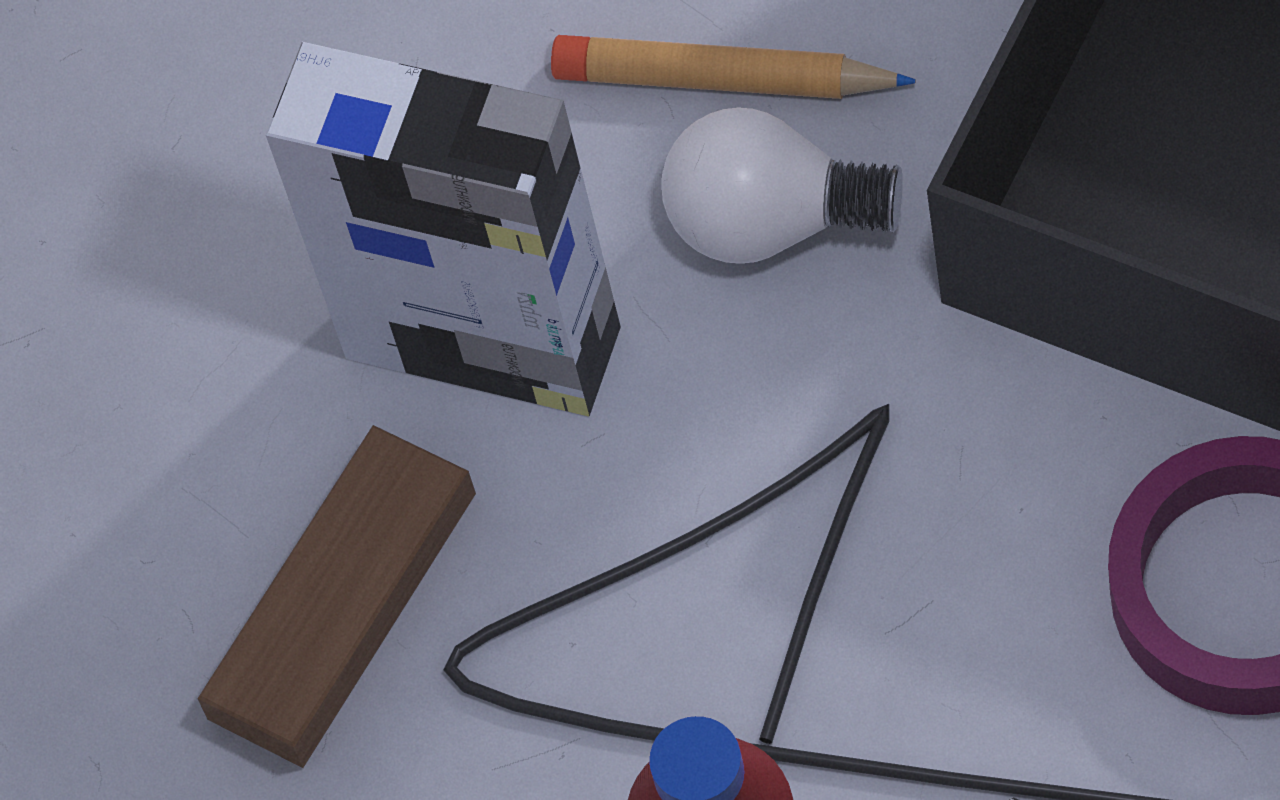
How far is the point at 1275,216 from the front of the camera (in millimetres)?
1949

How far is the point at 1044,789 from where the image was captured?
6.090 ft

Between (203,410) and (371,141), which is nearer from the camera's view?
(371,141)

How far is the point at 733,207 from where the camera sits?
6.310 feet

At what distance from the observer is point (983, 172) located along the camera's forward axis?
192.3cm

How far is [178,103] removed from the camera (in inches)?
79.83

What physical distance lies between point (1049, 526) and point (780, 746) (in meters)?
0.129

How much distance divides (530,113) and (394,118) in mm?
47

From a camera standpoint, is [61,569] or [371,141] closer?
[371,141]

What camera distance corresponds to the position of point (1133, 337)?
1.901m

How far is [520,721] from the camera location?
1896mm

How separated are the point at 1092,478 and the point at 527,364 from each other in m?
0.211

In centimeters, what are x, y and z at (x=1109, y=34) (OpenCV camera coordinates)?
(17.9, -13.9, 199.2)

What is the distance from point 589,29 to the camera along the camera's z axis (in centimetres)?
202.2

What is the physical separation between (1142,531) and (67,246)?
1.420 ft

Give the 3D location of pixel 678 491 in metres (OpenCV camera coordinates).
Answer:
(0.014, 0.034, 1.930)

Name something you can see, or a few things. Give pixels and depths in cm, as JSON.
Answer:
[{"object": "bulb", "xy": [766, 187], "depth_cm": 192.3}, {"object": "block", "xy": [337, 596], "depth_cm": 190.2}]
